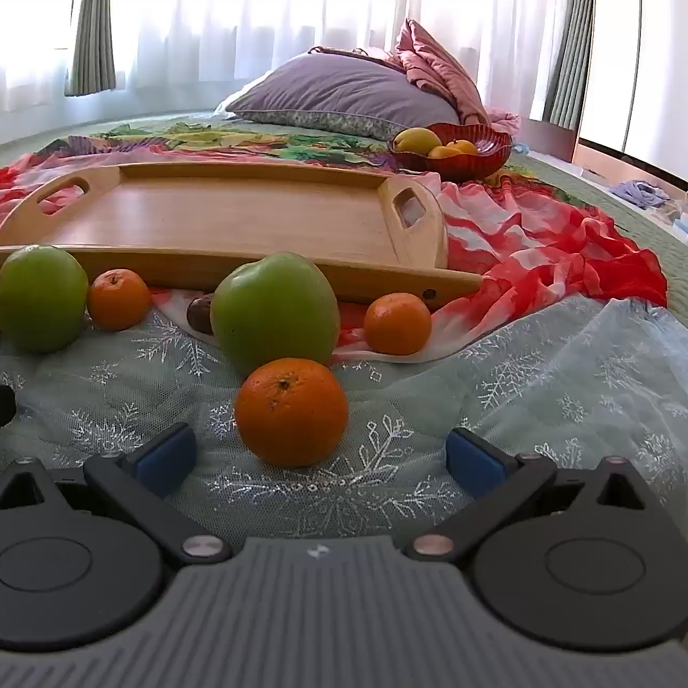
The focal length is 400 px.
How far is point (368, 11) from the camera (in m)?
1.231
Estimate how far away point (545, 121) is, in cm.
139.0
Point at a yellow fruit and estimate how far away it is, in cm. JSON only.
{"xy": [417, 139], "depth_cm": 57.4}
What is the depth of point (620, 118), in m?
0.969
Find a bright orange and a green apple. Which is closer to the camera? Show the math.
Bright orange: at (290, 412), depth ≈ 12.4 cm
Green apple: at (275, 307), depth ≈ 15.2 cm
Compare the depths: 12.4 < 15.2
Closer: bright orange
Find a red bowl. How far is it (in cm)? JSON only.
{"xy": [481, 170], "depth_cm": 53.3}
